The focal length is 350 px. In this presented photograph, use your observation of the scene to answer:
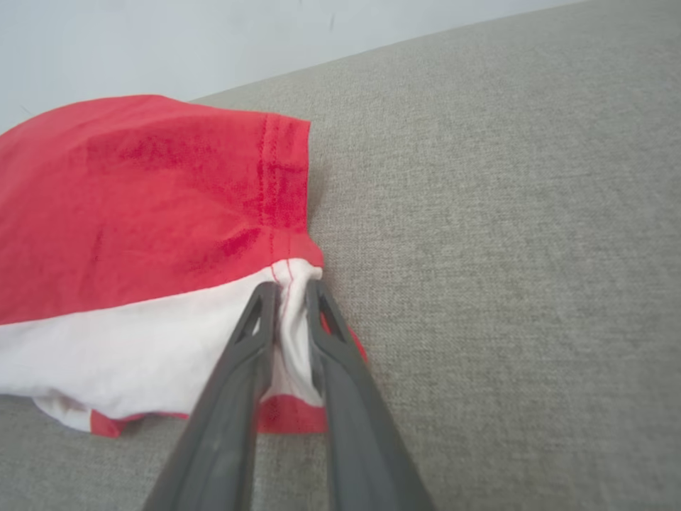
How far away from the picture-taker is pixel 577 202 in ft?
0.433

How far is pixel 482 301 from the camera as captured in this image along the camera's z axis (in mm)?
114

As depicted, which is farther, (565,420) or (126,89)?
(126,89)

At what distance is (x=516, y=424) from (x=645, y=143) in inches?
4.91

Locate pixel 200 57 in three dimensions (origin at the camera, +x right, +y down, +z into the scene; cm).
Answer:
(-21.8, -30.8, 54.3)

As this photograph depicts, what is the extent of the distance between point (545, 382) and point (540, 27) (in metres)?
0.263

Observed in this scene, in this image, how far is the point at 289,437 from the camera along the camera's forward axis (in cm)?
9.8

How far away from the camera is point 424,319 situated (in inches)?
4.49

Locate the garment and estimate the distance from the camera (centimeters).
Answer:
[82,233], 12.5 centimeters

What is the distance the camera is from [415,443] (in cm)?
9.2

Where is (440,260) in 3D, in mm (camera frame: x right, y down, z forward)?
(35, 2, 128)

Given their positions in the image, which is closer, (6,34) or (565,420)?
(565,420)

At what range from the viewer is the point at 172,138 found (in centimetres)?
14.0

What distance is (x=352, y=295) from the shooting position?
4.96 inches

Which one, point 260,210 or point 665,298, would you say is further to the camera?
point 260,210

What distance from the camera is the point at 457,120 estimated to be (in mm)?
185

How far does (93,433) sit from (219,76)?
0.578 m

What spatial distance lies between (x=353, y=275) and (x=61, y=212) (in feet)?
0.379
